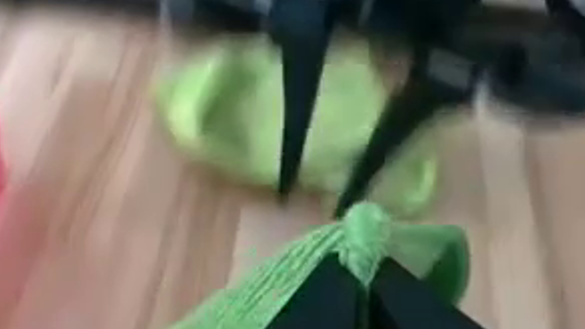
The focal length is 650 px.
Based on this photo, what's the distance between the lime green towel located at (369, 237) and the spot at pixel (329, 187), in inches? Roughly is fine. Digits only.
14
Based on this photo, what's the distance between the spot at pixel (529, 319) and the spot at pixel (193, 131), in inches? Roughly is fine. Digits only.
11
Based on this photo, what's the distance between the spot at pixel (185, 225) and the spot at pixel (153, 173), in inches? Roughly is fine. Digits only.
2
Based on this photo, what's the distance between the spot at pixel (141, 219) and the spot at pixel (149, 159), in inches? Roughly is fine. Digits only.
2
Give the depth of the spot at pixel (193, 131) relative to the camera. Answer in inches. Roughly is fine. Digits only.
19
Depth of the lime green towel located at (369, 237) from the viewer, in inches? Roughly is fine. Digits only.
4
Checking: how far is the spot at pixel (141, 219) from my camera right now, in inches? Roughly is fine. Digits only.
18
